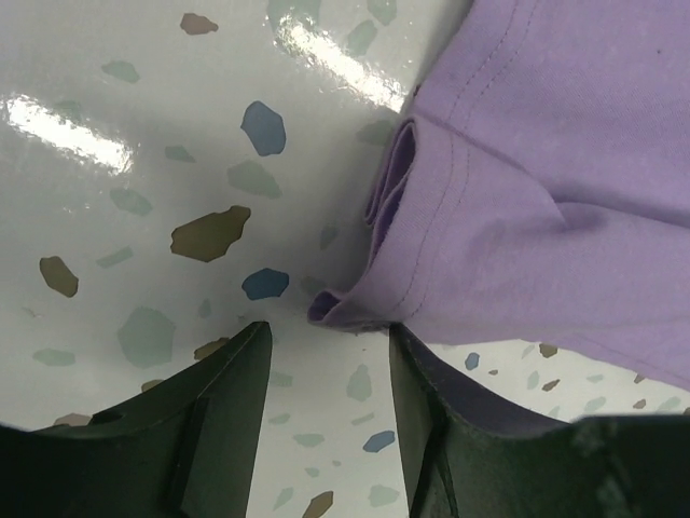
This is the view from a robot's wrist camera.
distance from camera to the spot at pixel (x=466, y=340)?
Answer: Roughly 0.173 meters
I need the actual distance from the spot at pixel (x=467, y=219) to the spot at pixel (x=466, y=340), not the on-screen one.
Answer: Roughly 0.060 meters
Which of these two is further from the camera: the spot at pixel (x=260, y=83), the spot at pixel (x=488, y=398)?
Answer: The spot at pixel (x=260, y=83)
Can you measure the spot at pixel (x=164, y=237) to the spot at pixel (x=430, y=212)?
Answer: Roughly 0.081 meters
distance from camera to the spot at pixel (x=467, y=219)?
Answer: Roughly 0.135 meters
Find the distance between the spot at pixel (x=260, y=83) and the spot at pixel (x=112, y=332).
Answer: Roughly 0.092 meters
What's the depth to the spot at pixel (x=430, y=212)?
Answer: Roughly 0.124 meters
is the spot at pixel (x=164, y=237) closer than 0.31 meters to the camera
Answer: Yes
